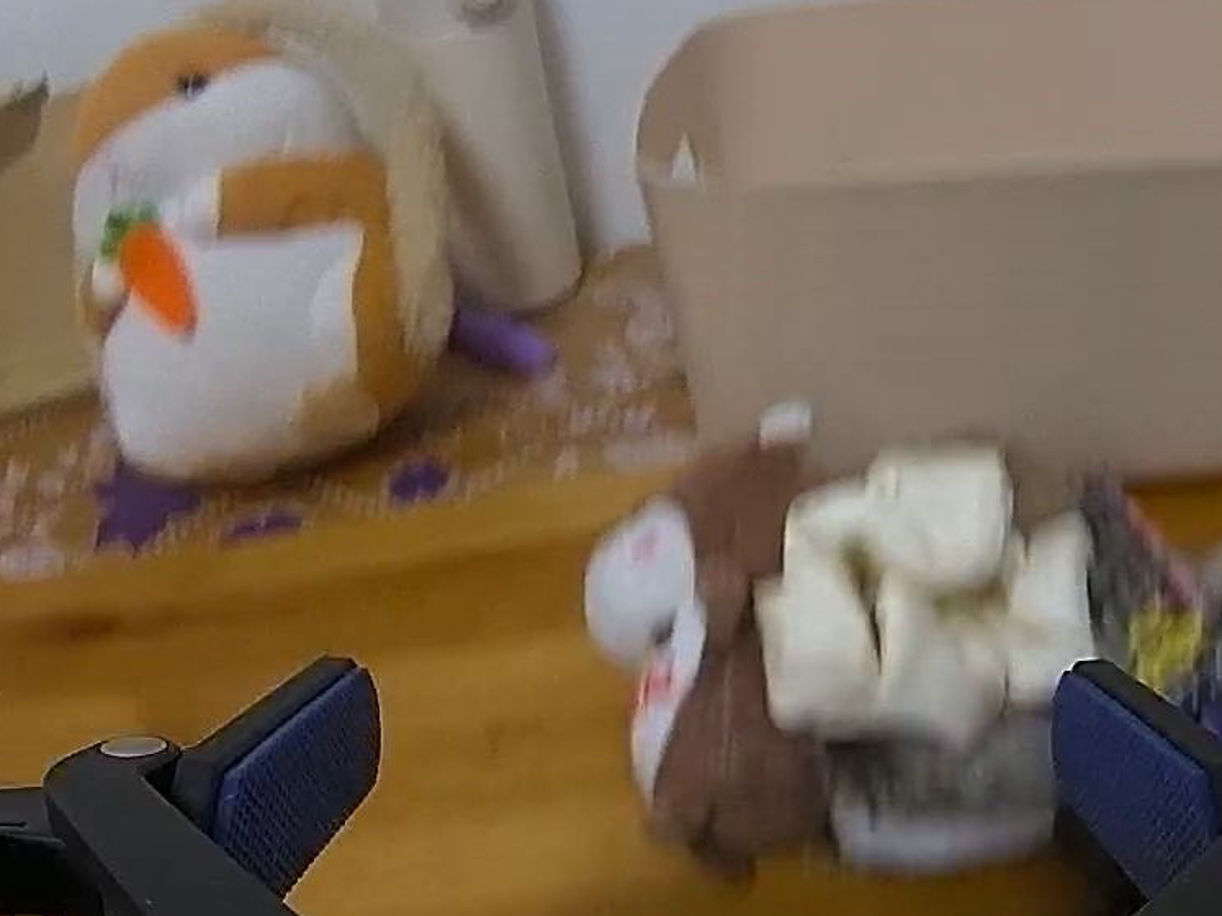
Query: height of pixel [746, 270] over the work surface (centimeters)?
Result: 9.5 centimeters
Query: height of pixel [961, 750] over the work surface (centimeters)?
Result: 4.4 centimeters
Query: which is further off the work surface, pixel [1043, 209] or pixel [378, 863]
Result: pixel [1043, 209]
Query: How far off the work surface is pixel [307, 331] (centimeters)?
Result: 7.2 centimeters
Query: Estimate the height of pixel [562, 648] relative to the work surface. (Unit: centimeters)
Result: 0.0 centimeters
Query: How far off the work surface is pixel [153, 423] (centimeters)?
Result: 4.8 centimeters
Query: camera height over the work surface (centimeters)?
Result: 24.4 centimeters
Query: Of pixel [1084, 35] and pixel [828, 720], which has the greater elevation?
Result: pixel [1084, 35]
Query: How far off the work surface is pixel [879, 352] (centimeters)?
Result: 6.6 centimeters
